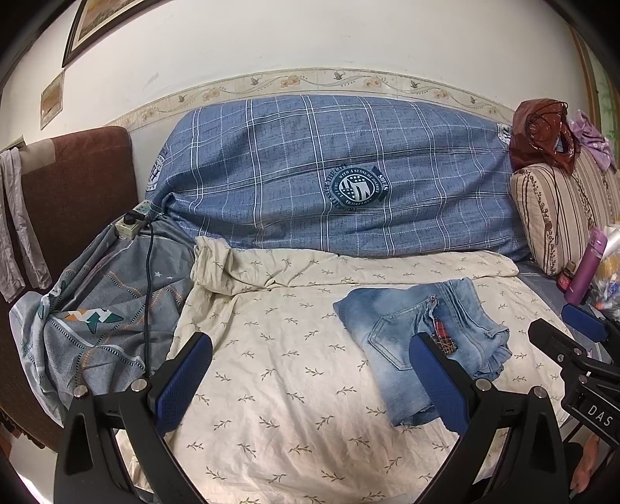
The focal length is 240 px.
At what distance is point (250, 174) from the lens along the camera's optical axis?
55.7 centimetres

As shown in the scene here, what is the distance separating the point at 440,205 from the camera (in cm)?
53.9

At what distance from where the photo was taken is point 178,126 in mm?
533

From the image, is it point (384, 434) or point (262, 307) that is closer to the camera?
point (384, 434)

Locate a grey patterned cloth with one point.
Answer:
[97, 310]

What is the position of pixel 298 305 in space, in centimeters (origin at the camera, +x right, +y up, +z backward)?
(-2.0, -7.4, -44.8)

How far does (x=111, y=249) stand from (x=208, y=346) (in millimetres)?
502

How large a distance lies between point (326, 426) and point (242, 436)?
10.7 centimetres

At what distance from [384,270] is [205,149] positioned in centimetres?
52.8

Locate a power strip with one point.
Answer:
[132, 225]

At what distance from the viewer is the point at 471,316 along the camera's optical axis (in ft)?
1.019

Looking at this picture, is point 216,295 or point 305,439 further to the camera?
point 216,295

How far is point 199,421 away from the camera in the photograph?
24.4cm

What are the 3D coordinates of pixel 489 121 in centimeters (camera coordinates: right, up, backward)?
(61.4, 49.3, -51.6)

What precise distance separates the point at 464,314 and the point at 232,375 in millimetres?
368

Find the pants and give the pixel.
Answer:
[411, 333]

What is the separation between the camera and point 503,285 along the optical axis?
1.375 feet

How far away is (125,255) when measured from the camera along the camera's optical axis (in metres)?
0.393

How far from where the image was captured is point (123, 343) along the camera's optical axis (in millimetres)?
255

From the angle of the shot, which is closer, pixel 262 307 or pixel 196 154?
pixel 262 307
